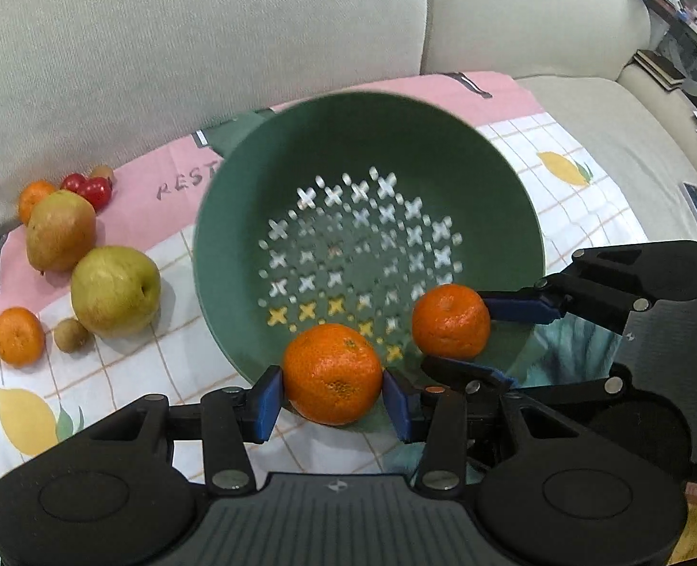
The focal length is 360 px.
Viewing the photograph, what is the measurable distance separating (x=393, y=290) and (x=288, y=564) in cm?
20.6

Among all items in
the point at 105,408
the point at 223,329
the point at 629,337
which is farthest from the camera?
the point at 105,408

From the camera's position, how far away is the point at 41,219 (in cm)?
19.0

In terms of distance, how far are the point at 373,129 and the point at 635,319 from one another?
188mm

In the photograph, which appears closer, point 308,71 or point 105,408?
point 105,408

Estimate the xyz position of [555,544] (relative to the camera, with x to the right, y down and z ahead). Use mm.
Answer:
(33, 41, 38)

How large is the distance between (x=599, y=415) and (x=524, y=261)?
134 millimetres

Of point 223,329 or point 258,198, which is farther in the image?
point 258,198

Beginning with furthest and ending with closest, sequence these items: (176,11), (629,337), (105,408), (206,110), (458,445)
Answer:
(206,110) → (176,11) → (105,408) → (629,337) → (458,445)

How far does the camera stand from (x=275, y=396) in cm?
12.2

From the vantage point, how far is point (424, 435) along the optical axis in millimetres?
99

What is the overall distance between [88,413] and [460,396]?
24.4cm

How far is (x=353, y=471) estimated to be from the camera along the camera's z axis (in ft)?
0.696

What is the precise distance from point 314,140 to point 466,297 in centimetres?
13.4

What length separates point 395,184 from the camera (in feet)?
0.813

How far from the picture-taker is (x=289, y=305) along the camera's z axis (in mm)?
225

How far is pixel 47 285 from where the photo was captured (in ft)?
0.726

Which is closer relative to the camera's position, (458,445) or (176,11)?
(458,445)

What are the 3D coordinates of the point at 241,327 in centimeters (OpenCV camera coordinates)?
(-5.9, 2.4, 18.9)

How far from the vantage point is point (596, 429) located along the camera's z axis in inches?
3.51

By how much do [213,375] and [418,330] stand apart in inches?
5.32

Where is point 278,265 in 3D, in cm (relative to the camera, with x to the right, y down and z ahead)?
(-4.6, -1.2, 23.0)

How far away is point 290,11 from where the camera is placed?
0.903ft
